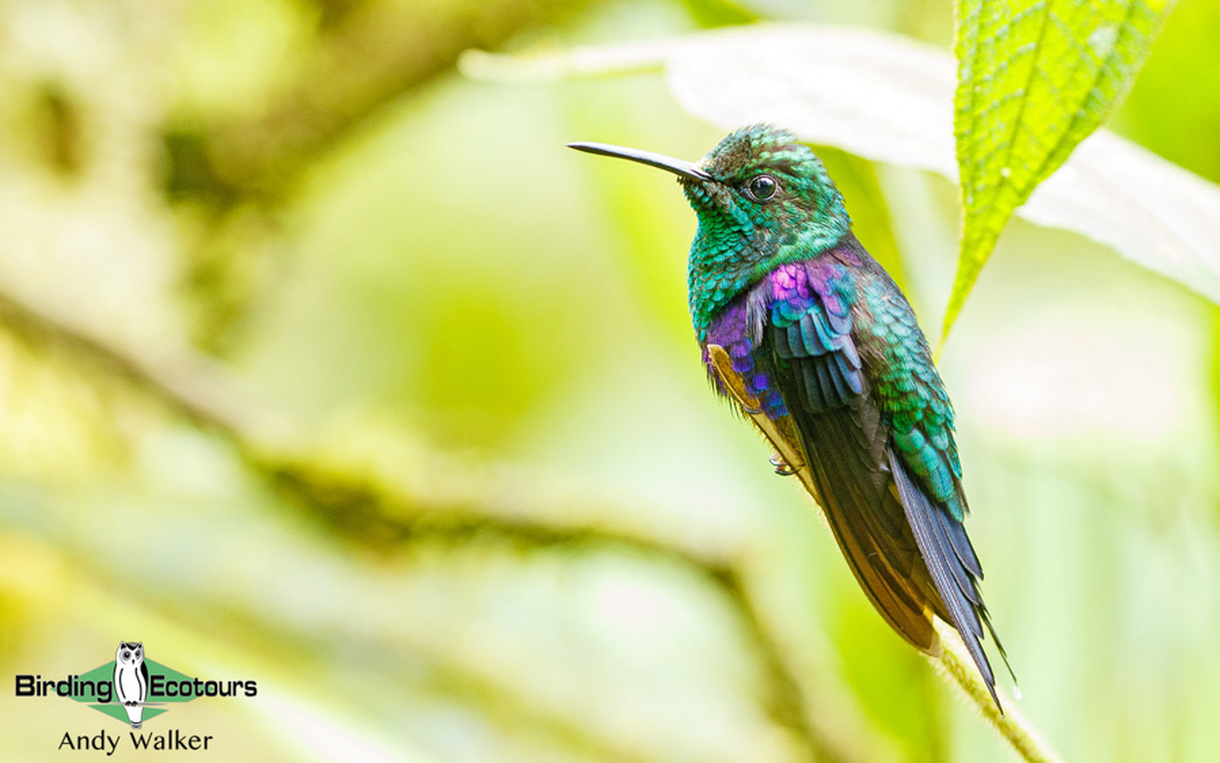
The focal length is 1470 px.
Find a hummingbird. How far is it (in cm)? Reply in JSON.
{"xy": [829, 374], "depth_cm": 19.0}
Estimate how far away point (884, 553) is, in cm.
17.6
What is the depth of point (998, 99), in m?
0.16
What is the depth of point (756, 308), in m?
0.20
